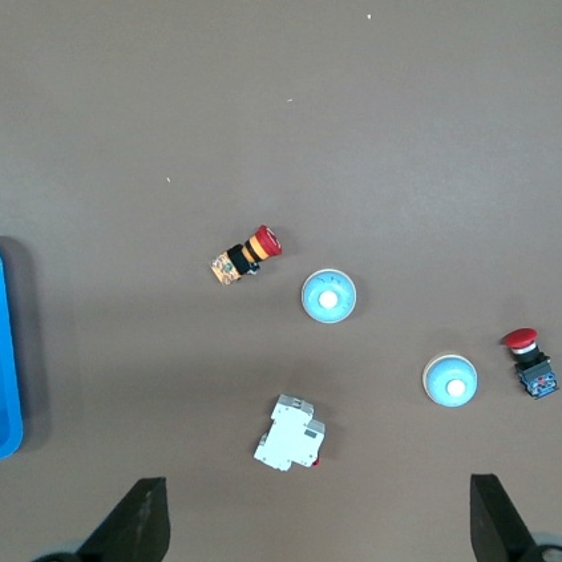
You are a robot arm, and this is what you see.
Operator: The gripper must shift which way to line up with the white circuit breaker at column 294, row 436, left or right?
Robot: The white circuit breaker at column 294, row 436 is positioned to the gripper's left.
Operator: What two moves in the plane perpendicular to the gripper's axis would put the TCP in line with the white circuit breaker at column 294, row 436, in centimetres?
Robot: The alignment correction needed for the white circuit breaker at column 294, row 436 in the end effector's frame is 5.3cm to the left and 14.9cm down.
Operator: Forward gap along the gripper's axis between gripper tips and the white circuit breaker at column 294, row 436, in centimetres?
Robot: The forward offset of the white circuit breaker at column 294, row 436 from the gripper's fingertips along the gripper's axis is 41.7cm.
